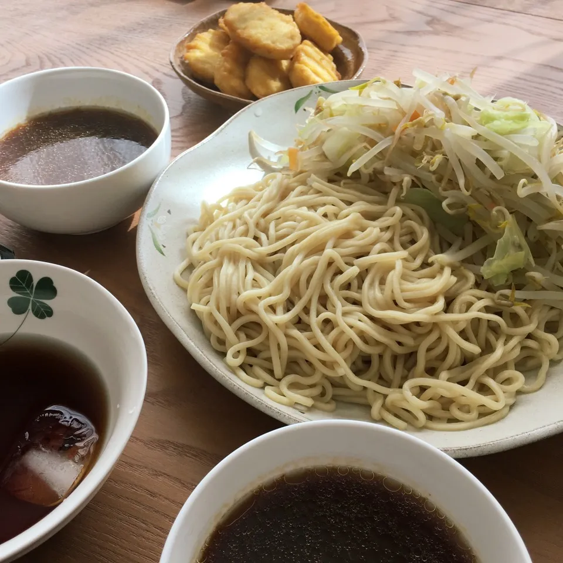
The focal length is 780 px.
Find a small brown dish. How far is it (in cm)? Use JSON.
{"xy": [341, 55], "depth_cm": 58.5}
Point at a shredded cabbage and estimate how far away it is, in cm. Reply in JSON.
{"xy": [508, 255], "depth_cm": 42.9}
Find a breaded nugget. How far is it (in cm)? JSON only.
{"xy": [233, 71], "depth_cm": 55.1}
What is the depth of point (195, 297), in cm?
44.2
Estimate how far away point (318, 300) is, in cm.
44.4
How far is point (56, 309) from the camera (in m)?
0.384
